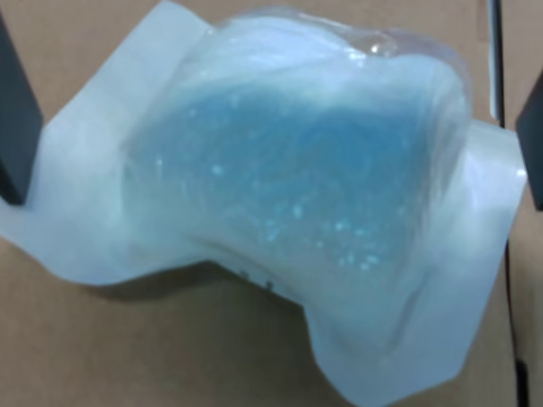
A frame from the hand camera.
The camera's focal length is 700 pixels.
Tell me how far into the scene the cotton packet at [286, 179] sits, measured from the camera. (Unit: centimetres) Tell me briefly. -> In camera coordinates, the cotton packet at [286, 179] has a depth of 10.5 centimetres.
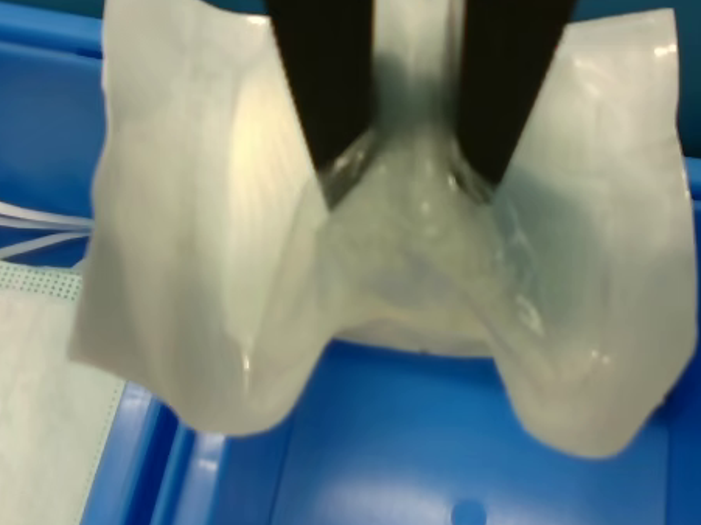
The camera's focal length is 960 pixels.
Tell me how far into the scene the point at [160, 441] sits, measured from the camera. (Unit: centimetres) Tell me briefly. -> In camera coordinates, the point at [160, 441] has a depth of 21.1 centimetres.
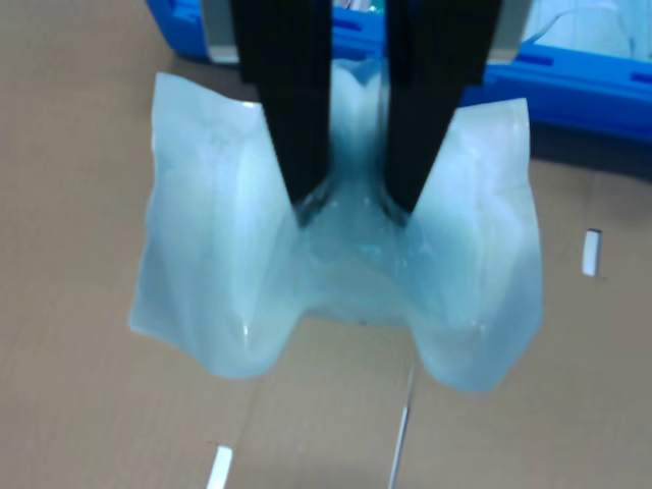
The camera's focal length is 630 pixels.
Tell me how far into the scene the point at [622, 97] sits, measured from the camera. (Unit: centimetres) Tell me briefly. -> In camera coordinates, the point at [622, 97] has a depth of 31.8 centimetres.
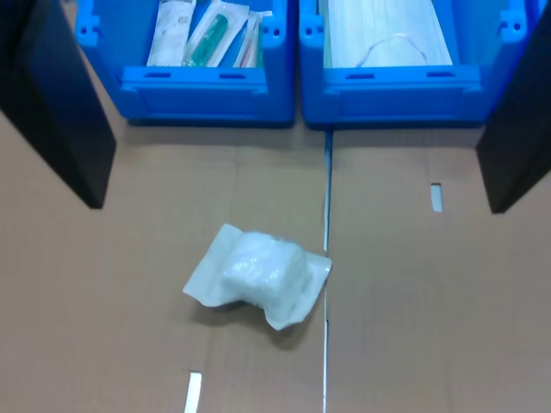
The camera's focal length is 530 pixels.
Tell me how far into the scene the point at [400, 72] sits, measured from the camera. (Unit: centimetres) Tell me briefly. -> In camera coordinates, the point at [400, 72] has a depth of 40.3 centimetres.
